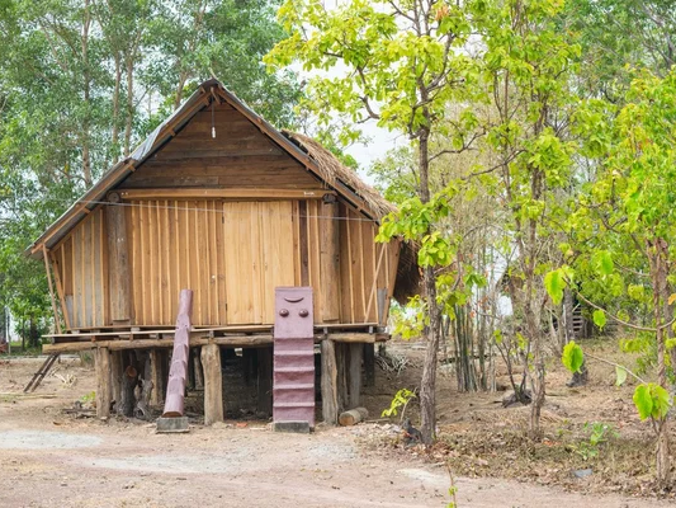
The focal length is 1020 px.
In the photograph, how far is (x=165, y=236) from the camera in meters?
16.5

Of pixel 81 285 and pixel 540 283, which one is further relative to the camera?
pixel 81 285

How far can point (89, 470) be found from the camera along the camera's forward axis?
10.7 m

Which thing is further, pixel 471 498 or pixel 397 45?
pixel 397 45

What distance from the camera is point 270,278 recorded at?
1643 centimetres

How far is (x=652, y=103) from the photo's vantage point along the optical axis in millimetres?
10546

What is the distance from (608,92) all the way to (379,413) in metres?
9.46

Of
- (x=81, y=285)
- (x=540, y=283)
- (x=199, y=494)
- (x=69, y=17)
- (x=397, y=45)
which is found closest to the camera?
(x=199, y=494)

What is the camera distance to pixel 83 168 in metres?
27.5

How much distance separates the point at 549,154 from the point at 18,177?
19.1 metres

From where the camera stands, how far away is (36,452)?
12.2 metres

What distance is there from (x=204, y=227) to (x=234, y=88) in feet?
32.2

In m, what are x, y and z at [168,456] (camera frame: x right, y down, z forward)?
(-2.03, 2.41, 12.15)

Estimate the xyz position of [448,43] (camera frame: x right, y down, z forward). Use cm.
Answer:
(134, -255, 1240)

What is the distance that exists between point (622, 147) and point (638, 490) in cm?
364

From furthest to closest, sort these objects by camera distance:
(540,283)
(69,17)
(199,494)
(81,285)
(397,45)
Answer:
(69,17), (81,285), (540,283), (397,45), (199,494)

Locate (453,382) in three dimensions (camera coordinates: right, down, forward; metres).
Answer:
(2.56, 2.85, 22.61)

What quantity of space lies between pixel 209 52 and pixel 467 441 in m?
14.7

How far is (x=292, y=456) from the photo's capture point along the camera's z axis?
40.1 ft

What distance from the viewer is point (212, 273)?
16.4 metres

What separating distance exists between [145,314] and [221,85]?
3864 millimetres

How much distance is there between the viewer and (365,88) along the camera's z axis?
1253cm

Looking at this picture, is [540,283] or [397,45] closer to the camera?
[397,45]
